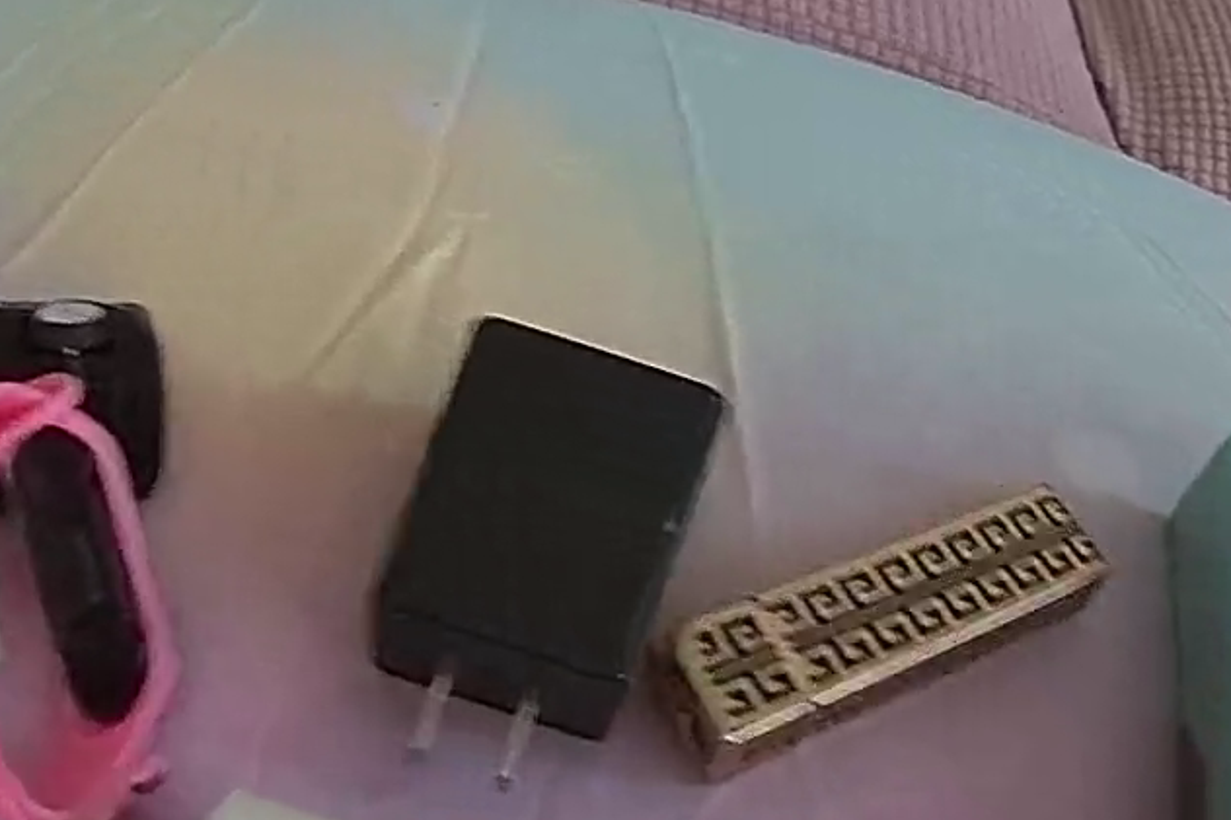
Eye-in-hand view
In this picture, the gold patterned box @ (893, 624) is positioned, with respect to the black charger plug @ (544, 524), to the right.
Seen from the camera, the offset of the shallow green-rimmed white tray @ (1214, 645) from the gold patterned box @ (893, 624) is 59 millimeters to the right, 4 millimeters down and 5 millimeters forward.
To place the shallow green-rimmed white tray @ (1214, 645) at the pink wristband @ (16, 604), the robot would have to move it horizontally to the left in the image.
